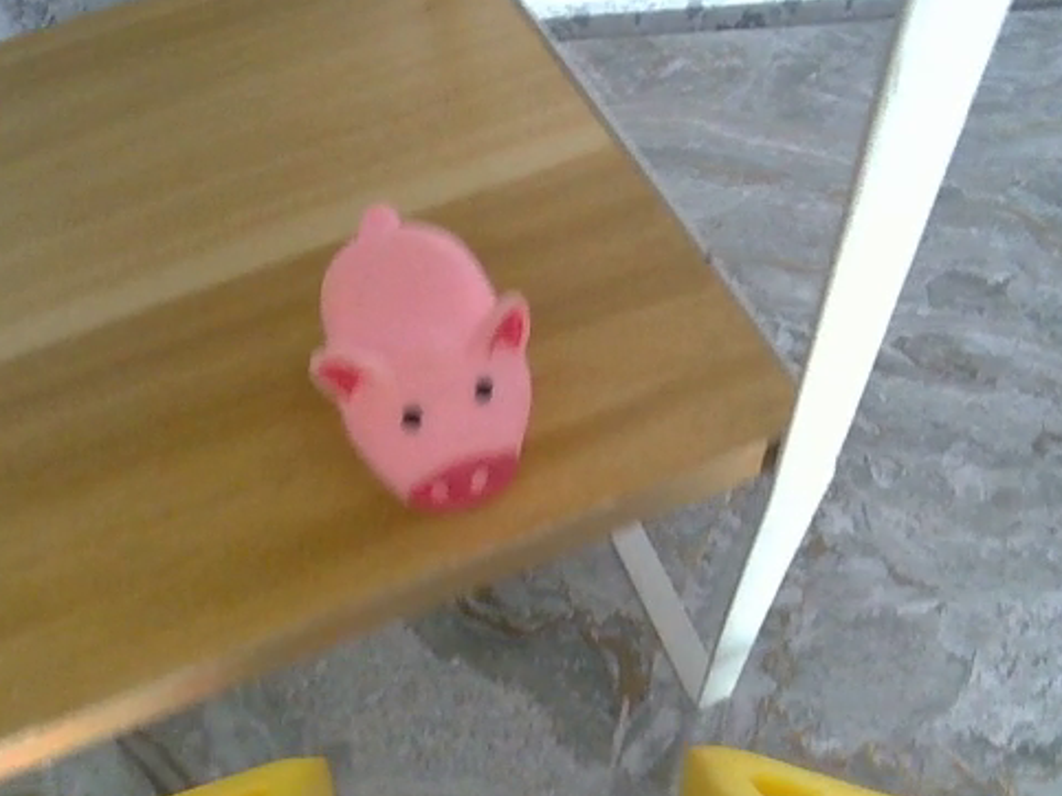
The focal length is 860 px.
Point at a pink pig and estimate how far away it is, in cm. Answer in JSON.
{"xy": [423, 392], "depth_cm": 12.4}
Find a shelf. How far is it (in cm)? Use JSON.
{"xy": [58, 271], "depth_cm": 18.1}
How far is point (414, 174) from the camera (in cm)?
18.3
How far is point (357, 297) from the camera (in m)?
0.135
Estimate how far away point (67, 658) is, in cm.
13.4
